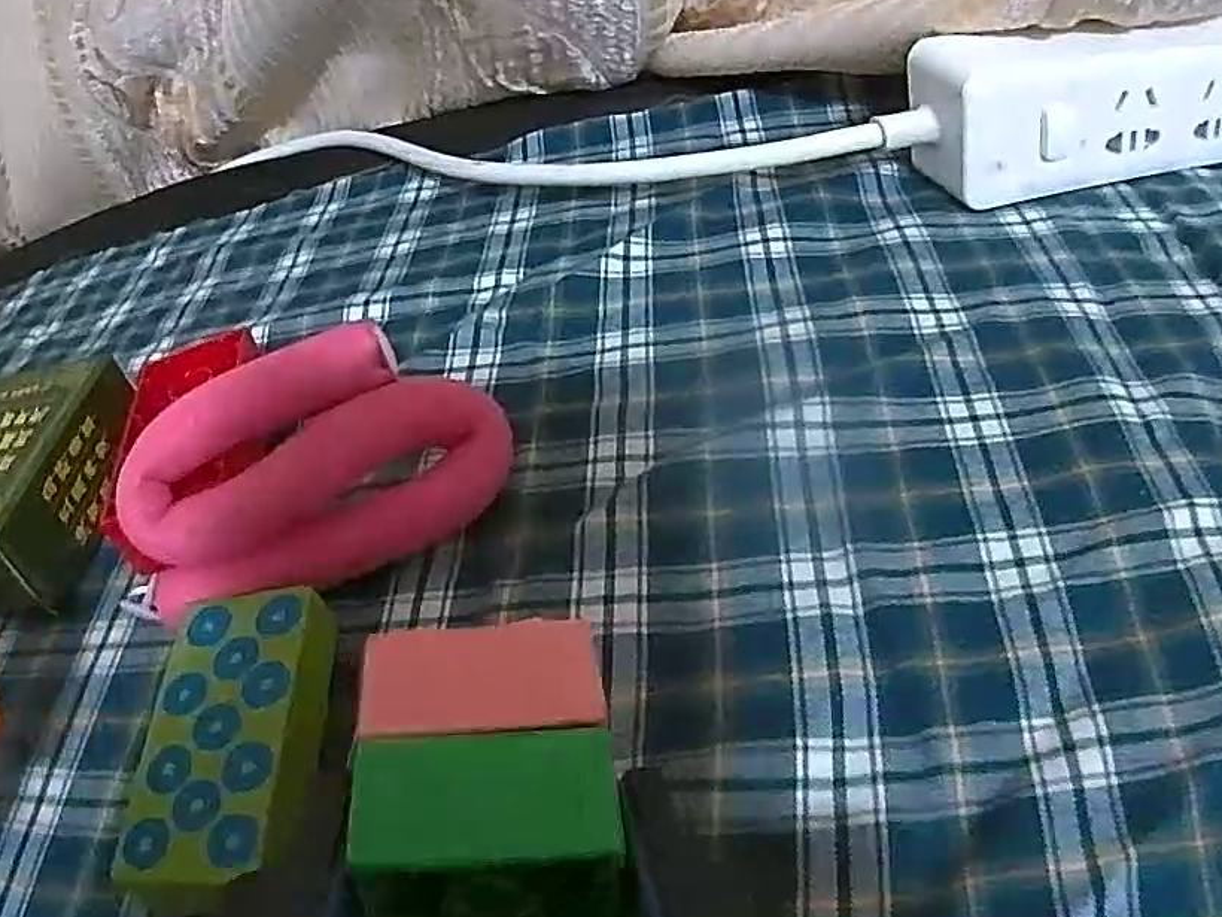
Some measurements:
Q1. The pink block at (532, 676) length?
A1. about 0.031 m

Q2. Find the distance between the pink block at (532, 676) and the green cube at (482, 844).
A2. about 0.026 m

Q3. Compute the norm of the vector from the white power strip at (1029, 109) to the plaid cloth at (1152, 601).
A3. about 0.149 m

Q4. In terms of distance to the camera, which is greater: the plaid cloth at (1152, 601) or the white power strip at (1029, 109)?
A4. the white power strip

